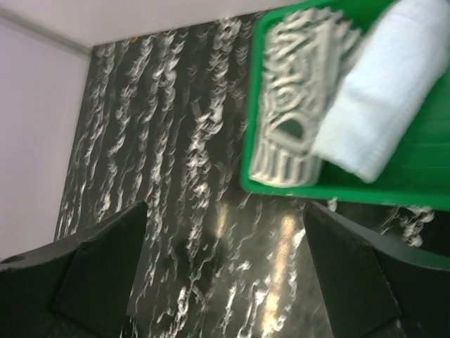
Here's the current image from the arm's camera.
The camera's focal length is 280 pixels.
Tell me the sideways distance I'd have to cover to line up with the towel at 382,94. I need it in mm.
Right: 156 mm.
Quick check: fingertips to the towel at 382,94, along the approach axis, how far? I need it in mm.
Approximately 151 mm.
